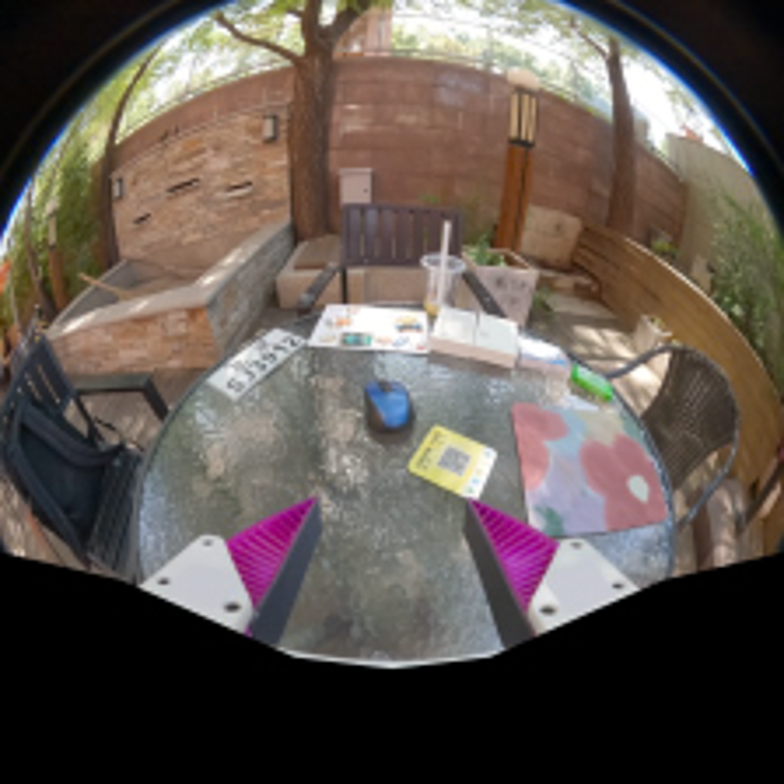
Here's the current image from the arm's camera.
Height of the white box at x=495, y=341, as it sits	2.9 centimetres
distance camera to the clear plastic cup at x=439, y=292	57.3 centimetres
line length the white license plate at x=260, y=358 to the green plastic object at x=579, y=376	54.6 centimetres
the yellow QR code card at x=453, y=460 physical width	8.5 centimetres
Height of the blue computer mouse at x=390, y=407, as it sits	3.3 centimetres
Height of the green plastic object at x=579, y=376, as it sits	2.1 centimetres
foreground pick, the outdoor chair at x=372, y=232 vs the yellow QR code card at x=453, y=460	the yellow QR code card
